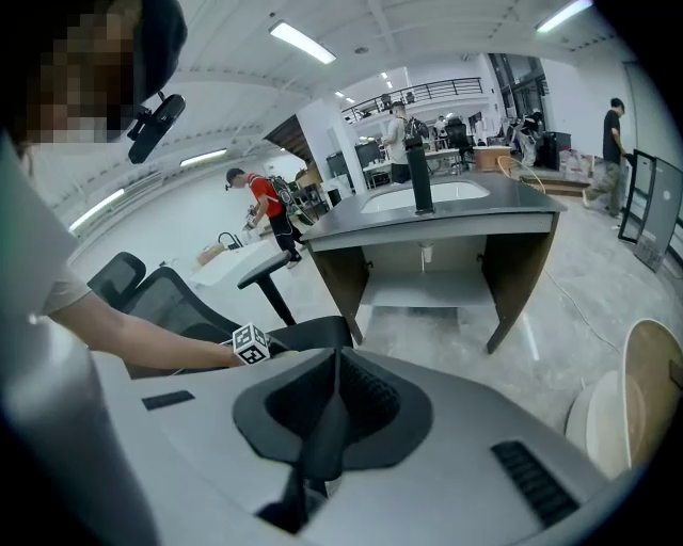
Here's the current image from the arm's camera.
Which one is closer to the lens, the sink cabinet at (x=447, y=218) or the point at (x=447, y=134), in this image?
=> The sink cabinet at (x=447, y=218).
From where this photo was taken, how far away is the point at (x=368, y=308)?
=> 1188 mm.
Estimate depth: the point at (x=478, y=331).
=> 740 mm.
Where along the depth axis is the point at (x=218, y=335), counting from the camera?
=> 575 mm.
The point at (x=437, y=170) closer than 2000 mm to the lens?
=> No.
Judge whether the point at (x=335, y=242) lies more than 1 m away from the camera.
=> No.
